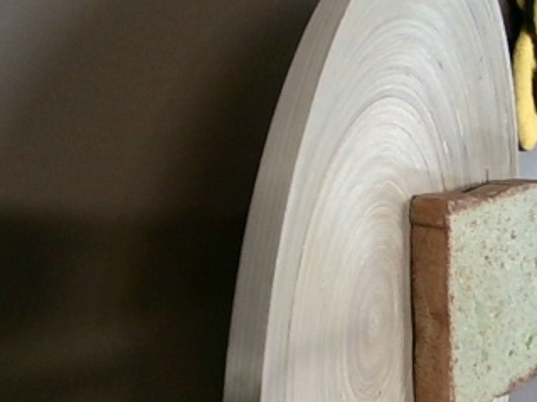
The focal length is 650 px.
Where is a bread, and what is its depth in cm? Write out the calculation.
Position in the image: (492, 244)
Opposite edges: (489, 184), (493, 398)
Span in the image = sqrt((493 - 489)^2 + (398 - 184)^2) = 214 px
True span: about 10.6 cm
Distance from the camera = focal length * true span / span in the image = 650 * 10.6 / 214 = 32.2 cm
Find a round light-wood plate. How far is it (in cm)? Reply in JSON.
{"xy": [394, 110], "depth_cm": 24.5}
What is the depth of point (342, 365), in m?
0.232
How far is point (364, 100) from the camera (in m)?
0.219
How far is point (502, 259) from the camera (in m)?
0.317
